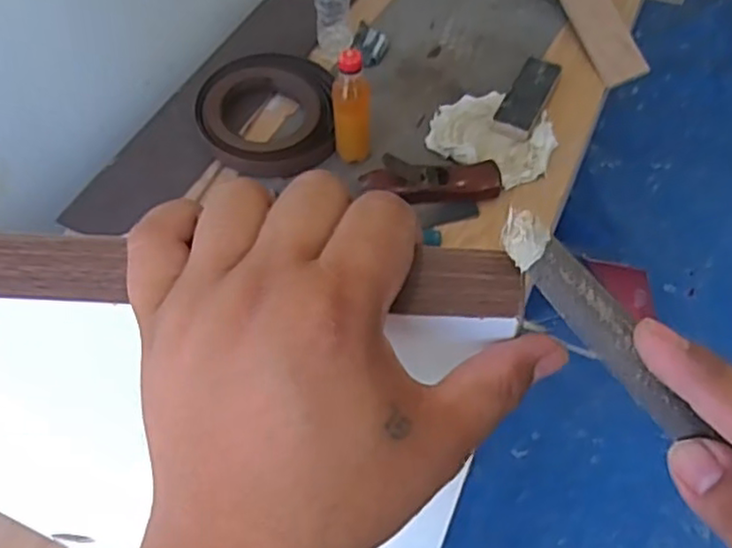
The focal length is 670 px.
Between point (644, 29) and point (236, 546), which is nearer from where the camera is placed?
point (236, 546)

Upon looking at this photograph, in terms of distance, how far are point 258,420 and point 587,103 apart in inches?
37.98

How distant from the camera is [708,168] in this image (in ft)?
5.846

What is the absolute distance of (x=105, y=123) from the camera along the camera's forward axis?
1.096 meters

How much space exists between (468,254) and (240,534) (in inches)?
4.42

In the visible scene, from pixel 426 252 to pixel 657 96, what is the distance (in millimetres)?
1958

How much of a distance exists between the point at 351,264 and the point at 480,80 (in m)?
0.945

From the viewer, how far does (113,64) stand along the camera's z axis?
108.3 centimetres

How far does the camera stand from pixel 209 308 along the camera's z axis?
0.654 feet

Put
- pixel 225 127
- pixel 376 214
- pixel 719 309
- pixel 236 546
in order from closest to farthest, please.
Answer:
pixel 236 546
pixel 376 214
pixel 225 127
pixel 719 309

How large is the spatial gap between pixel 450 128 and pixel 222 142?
1.099 feet

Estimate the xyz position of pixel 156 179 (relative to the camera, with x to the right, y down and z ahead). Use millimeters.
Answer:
(-307, -138, 986)

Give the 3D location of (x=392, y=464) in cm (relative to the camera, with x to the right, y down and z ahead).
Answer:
(0.8, 5.5, 19.6)

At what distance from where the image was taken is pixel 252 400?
0.188m

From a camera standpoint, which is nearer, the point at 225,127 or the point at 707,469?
the point at 707,469

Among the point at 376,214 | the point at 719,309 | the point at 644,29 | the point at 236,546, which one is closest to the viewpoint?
the point at 236,546

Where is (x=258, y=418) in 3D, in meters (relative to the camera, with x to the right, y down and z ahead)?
(-0.030, 0.040, 0.187)

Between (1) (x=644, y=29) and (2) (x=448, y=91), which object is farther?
(1) (x=644, y=29)

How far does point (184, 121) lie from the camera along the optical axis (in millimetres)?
1011

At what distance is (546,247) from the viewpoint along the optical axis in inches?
8.36

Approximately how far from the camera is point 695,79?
1.941 meters

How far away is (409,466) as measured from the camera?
0.200 metres

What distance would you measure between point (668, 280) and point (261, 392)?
1574mm
